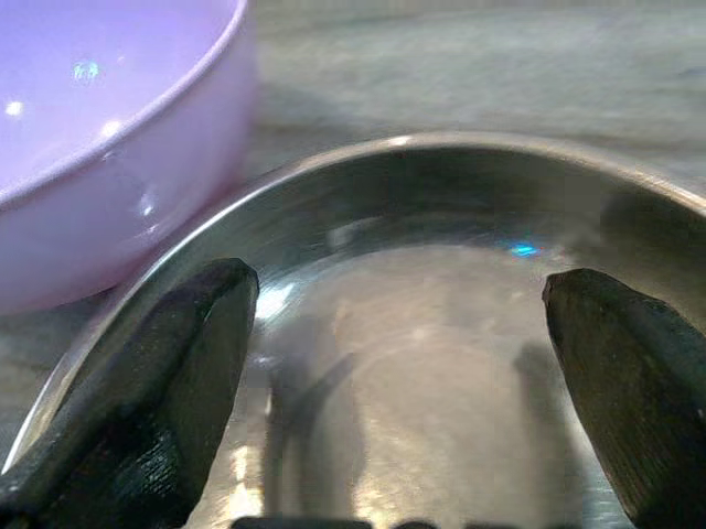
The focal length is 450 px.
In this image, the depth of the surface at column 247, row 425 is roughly 4.3 inches.
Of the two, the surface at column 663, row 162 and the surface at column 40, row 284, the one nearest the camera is the surface at column 40, row 284.
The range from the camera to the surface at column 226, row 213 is 4.6 inches.
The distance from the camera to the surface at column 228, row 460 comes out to 4.1 inches.
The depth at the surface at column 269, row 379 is 4.6 inches.
